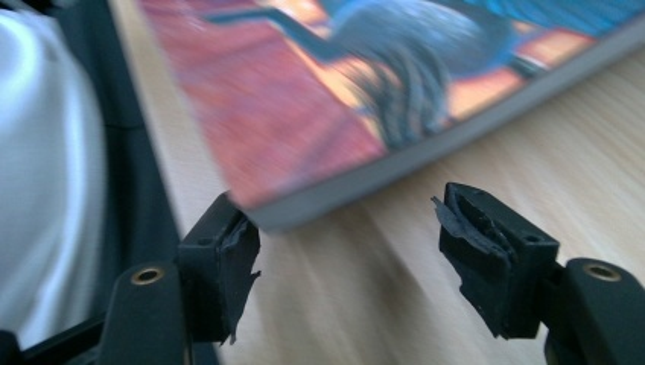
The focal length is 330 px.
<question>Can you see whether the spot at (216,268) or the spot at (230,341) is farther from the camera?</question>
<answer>spot at (230,341)</answer>
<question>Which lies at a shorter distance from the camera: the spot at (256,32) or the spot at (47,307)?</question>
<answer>spot at (256,32)</answer>
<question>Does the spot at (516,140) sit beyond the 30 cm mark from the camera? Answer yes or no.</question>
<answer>no</answer>
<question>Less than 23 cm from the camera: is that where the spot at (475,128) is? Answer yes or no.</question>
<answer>yes</answer>
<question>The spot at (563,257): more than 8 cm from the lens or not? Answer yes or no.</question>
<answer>yes</answer>
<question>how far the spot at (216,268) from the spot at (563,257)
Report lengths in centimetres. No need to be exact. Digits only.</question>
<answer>12</answer>
